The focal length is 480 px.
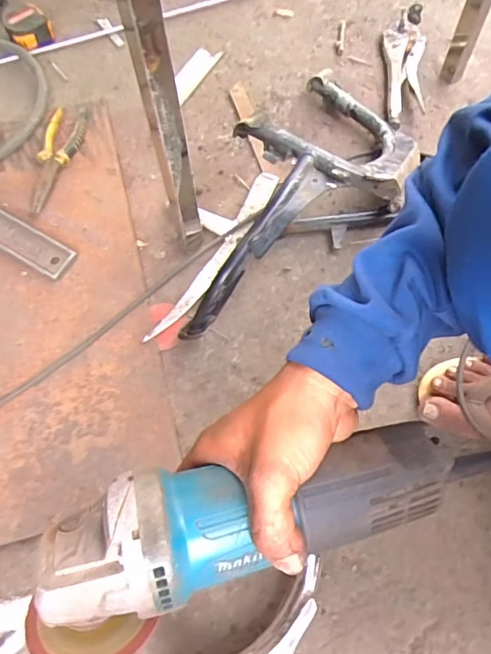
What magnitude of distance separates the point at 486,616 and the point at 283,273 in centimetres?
41.3

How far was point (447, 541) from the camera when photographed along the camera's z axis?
47.4 cm

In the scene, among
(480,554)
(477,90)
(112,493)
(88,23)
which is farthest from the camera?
(88,23)

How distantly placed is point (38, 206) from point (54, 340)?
0.19 meters

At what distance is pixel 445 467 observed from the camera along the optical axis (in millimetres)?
284

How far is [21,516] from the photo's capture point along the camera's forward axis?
49.4 centimetres

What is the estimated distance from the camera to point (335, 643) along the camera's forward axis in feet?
1.46

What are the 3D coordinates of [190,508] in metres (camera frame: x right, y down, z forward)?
(-0.030, 0.098, 0.260)

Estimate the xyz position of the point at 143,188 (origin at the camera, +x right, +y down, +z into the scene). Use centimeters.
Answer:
(-14.2, -19.3, 66.7)

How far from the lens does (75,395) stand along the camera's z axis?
0.55 m

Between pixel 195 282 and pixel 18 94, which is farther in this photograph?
pixel 18 94

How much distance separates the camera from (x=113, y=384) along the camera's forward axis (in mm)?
550

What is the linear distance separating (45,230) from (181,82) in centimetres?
31.2

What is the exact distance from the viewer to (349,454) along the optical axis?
11.12 inches

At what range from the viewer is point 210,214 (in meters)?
0.63

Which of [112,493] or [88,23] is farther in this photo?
[88,23]

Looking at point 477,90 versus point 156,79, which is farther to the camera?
point 477,90

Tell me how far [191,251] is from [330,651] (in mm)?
463

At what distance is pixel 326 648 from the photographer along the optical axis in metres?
0.44

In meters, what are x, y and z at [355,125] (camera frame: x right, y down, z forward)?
(0.155, -0.284, 0.676)

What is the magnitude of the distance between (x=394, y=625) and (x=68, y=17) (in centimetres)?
96.3

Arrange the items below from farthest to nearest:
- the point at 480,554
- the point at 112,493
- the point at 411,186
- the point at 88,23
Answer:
the point at 88,23, the point at 480,554, the point at 411,186, the point at 112,493

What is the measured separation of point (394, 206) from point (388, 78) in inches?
11.66
